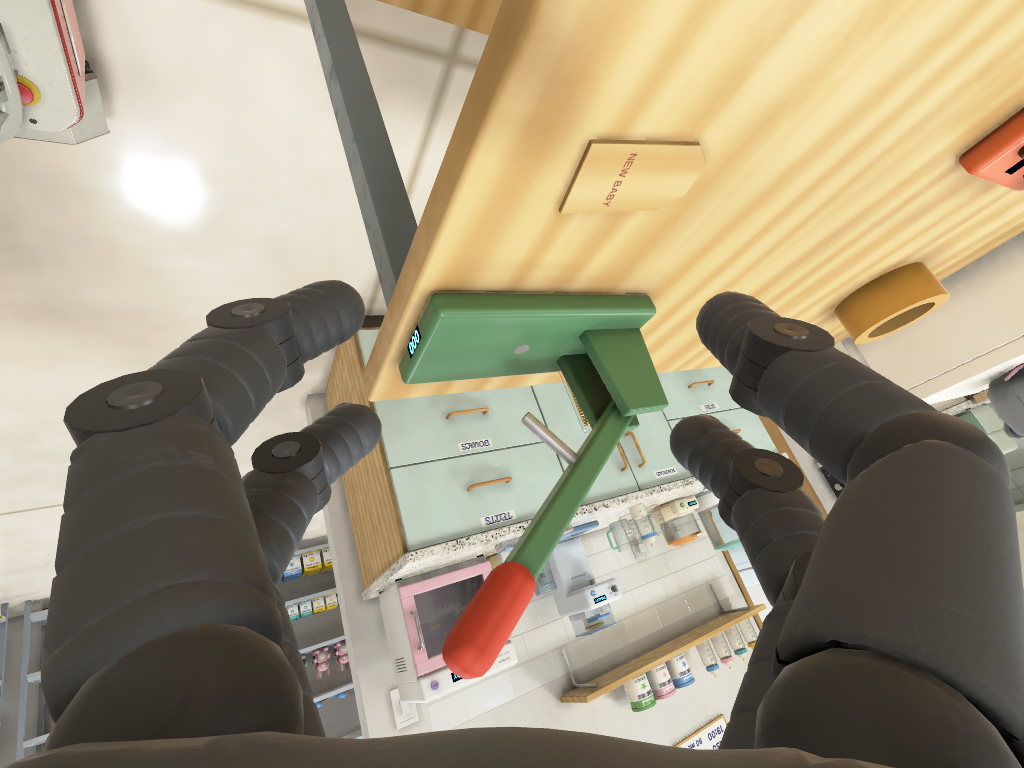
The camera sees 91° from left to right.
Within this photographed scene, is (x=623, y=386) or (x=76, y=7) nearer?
(x=623, y=386)

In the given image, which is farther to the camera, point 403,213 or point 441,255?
point 403,213

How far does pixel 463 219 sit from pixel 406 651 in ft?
5.105

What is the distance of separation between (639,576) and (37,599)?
4081 mm

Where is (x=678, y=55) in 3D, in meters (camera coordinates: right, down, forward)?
(0.080, -0.157, 0.239)

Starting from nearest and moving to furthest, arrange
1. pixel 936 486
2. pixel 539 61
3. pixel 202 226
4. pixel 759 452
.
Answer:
pixel 936 486 < pixel 759 452 < pixel 539 61 < pixel 202 226

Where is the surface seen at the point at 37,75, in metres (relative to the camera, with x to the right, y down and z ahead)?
(-0.643, -0.418, 0.678)

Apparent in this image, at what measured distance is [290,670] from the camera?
0.047m

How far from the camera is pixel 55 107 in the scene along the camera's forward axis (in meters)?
0.717

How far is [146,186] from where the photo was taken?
1112mm

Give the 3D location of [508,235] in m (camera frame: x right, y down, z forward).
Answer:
(-0.002, -0.094, 0.316)

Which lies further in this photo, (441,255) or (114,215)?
(114,215)

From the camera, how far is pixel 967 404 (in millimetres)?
2701

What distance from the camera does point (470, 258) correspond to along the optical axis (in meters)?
0.324

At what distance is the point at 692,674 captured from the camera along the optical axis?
2.263m

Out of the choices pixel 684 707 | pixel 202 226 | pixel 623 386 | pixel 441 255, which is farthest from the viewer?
pixel 684 707

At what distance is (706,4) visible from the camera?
22.1 cm

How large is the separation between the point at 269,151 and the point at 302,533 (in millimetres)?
1266

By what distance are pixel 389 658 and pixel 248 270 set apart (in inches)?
54.88

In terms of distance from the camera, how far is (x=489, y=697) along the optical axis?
1866mm

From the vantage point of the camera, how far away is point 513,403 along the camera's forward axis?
1.795 meters

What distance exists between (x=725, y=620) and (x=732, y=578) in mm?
375

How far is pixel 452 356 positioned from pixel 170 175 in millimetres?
1104
